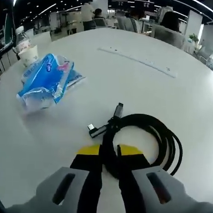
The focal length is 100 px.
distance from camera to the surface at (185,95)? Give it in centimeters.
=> 18.6 cm
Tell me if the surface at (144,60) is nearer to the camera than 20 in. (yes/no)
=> yes
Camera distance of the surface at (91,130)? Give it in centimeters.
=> 12.5 cm
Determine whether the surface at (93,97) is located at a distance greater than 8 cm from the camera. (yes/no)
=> yes
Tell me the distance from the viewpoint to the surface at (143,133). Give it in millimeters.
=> 134 mm
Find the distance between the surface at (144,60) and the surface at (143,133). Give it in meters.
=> 0.247 m
